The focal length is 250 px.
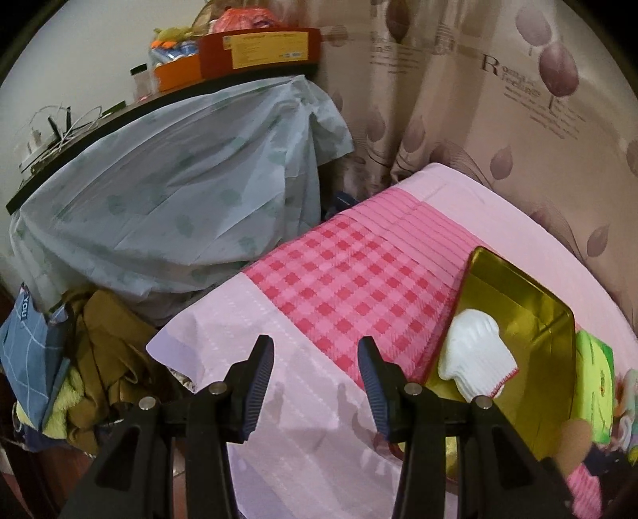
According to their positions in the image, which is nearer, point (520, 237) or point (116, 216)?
point (520, 237)

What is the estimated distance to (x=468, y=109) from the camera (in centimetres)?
36.0

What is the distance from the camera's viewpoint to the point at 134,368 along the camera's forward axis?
1.336 ft

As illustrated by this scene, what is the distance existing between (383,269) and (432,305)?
7.0cm

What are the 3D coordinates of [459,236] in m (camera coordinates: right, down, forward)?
(0.217, -0.055, 0.317)

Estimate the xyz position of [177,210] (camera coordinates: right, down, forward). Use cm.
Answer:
(-36.1, -16.4, 55.5)

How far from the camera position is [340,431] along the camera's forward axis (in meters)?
0.17

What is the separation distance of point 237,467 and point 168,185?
0.61 meters

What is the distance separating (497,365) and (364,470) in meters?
0.14

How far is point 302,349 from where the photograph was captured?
0.704ft

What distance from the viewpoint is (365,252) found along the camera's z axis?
29.0 centimetres

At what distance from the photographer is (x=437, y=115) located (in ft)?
1.28

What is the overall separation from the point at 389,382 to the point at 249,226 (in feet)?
2.15

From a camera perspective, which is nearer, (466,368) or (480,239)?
(466,368)

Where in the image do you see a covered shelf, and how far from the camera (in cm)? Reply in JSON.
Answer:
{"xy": [167, 191], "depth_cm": 51.5}

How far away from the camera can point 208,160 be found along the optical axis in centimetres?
54.3

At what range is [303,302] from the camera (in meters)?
0.24

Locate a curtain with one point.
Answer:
[498, 100]

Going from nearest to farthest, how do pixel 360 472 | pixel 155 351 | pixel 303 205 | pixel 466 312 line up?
pixel 360 472 < pixel 466 312 < pixel 155 351 < pixel 303 205
